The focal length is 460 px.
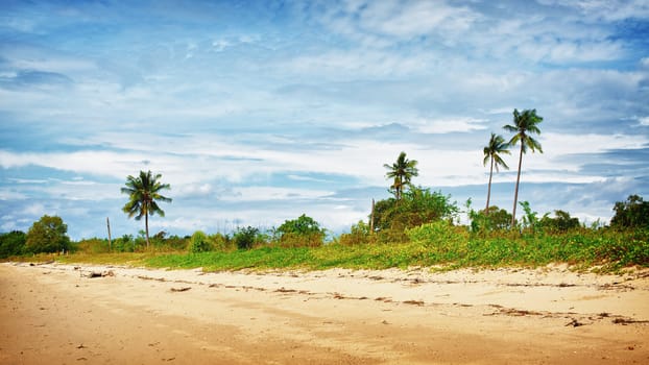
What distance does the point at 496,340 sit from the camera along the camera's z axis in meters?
5.12

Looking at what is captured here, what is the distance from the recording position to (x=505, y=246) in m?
12.9

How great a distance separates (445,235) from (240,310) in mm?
9268

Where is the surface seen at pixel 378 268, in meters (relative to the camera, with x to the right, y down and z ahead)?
(1.60, 2.56, 13.69)

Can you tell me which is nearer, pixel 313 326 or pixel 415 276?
pixel 313 326

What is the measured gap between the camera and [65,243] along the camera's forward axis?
58750 mm

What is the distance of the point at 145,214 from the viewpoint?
53375 millimetres

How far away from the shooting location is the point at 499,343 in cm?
497

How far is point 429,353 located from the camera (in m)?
4.68

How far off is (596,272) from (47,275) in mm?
24698

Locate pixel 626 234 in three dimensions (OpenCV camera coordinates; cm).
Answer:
(791, 135, 1207)

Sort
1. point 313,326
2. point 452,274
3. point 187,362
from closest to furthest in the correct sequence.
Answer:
1. point 187,362
2. point 313,326
3. point 452,274

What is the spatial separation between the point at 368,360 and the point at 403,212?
2475 cm

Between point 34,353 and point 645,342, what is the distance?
6675 mm

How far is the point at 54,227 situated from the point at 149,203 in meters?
15.8

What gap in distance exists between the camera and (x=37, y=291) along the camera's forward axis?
14.3 m

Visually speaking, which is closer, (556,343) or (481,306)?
(556,343)

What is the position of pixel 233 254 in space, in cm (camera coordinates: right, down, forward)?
(-451, 358, 2275)

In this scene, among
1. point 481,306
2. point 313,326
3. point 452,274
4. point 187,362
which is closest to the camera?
point 187,362

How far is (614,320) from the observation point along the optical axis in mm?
5793

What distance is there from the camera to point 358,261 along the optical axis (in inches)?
601

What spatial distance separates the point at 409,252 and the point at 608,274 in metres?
6.27

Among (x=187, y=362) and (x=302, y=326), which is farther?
(x=302, y=326)
